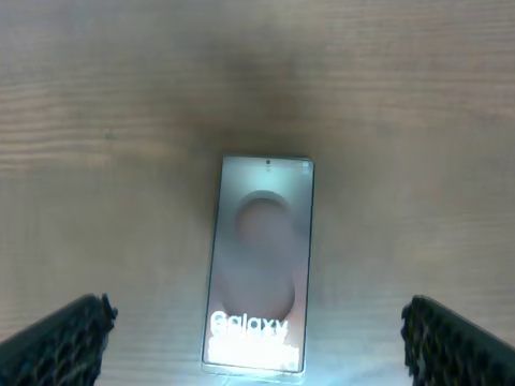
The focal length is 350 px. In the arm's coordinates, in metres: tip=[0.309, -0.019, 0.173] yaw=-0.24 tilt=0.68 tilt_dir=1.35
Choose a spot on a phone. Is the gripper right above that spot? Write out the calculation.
Phone: at (259, 257)
Spot straight below the gripper: (261, 287)
Offset right in the picture: about -0.002 m
Offset up in the picture: about 0.022 m
Picture right, in the arm's axes = (cos(yaw), sin(yaw)) = (cos(-0.24), sin(-0.24)) = (0.971, -0.238)
Picture up, in the arm's axes = (-sin(yaw), cos(yaw)) = (0.238, 0.971)
Move = offset right * picture right + offset up * picture up = -0.002 * (0.971, -0.238) + 0.022 * (0.238, 0.971) = (0.003, 0.022) m
New position = tip + move = (0.309, -0.019) + (0.003, 0.022) = (0.312, 0.003) m
Distance to move = sqrt(0.003^2 + 0.022^2) = 0.022 m
Lined up (within 0.02 m)? 0.022 >= 0.02, so no
